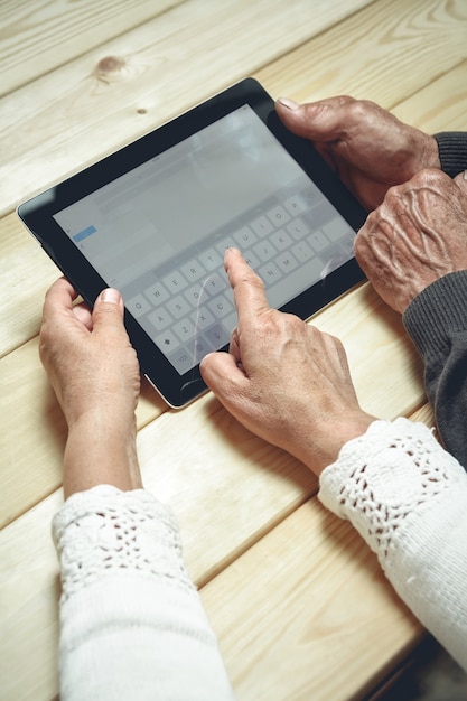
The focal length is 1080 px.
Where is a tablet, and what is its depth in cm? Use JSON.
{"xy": [193, 226], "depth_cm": 86.1}
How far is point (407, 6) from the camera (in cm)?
103.0
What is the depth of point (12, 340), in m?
0.871
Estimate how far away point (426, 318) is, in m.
0.839
